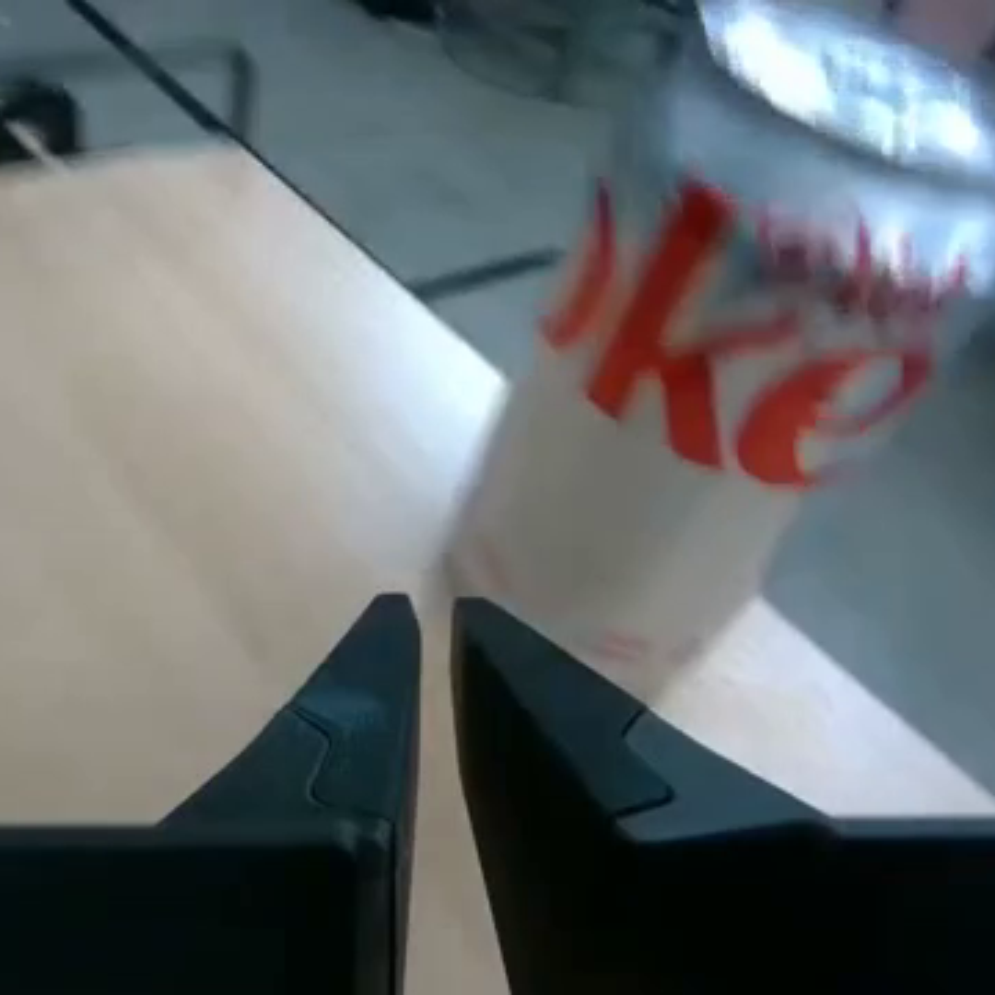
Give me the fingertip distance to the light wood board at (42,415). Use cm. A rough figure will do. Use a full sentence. The separation between the fingertips and the light wood board at (42,415) measures 15 cm.
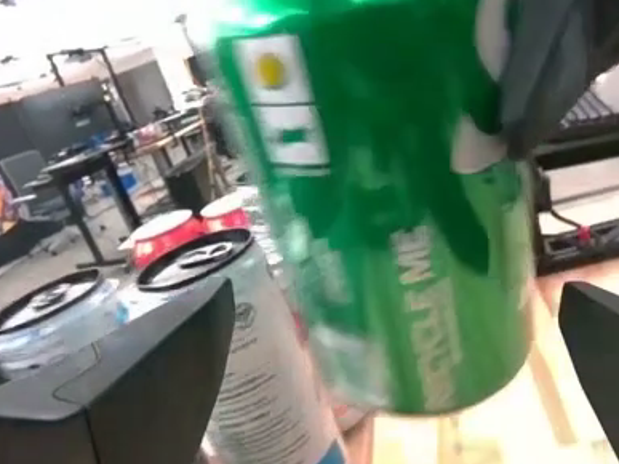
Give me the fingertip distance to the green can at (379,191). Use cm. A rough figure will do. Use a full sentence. The separation between the fingertips and the green can at (379,191) measures 3 cm.
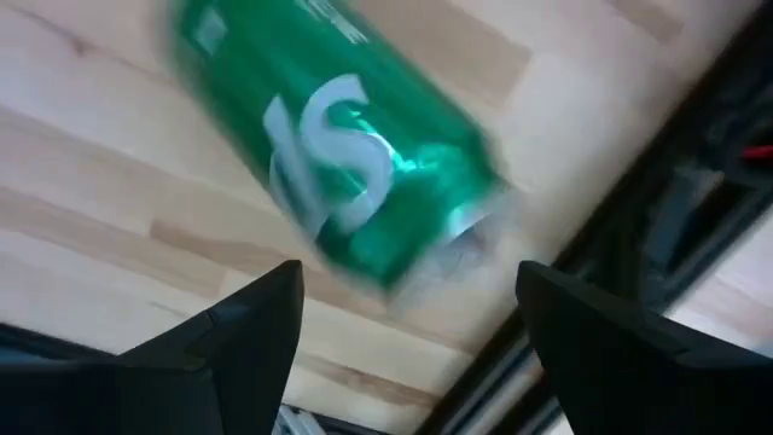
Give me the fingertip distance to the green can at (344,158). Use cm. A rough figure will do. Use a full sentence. The separation between the fingertips and the green can at (344,158) measures 4 cm.
